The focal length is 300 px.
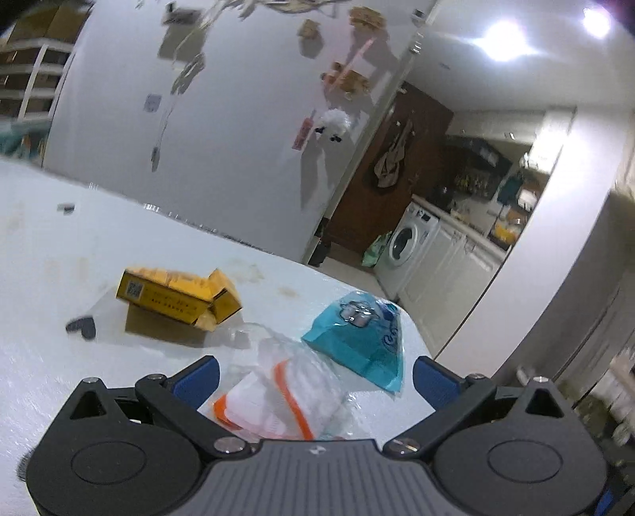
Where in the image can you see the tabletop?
[48, 357]

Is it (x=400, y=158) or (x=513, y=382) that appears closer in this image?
(x=513, y=382)

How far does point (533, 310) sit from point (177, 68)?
1.70 m

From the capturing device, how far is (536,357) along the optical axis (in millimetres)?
1138

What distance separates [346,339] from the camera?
0.920 feet

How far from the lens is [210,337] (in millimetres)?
234

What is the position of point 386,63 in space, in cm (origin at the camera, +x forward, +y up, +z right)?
(67.8, 67.9, 20.9)

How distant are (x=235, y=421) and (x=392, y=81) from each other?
949mm

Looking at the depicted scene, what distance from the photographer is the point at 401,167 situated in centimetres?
278.8

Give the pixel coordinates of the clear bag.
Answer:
(286, 397)

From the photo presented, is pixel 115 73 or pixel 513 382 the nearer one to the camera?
pixel 115 73

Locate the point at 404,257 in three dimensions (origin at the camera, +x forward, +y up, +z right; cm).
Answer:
(249.2, 28.4, 76.4)

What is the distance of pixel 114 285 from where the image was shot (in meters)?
0.23

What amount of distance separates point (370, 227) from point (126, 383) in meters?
3.09

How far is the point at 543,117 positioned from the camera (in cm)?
128.5

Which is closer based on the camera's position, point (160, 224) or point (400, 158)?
point (160, 224)

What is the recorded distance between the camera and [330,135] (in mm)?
760

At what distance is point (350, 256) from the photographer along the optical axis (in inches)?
120.86

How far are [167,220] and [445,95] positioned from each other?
2920 mm
